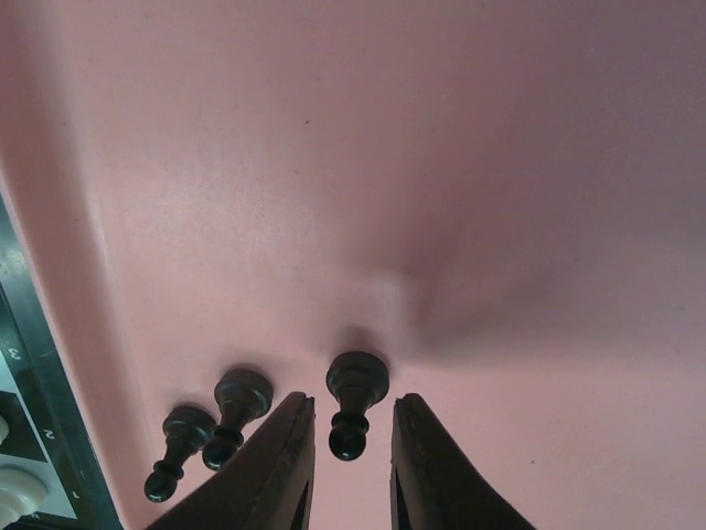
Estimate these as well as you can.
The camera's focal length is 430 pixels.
Input: Quick one: depth of the surface at [599, 395], in mm? Digits only.
Output: 103
Input: Give the depth of the surface at [310, 92] relative to the camera. Answer in mm. Digits only.
Output: 75
Input: Tell me the distance from the viewpoint to the surface at [126, 248]. Answer in mm. Digits only.
Output: 97
Input: Estimate the camera's range to the surface at [111, 178]. Answer in mm. Digits only.
Output: 88
Input: Has the surface at [180, 57] got more than 170 mm of space between it and the camera? Return a boolean.
Output: false
Input: From this vantage point, how far off is the surface at [290, 275], in mm? Digits only.
Output: 96
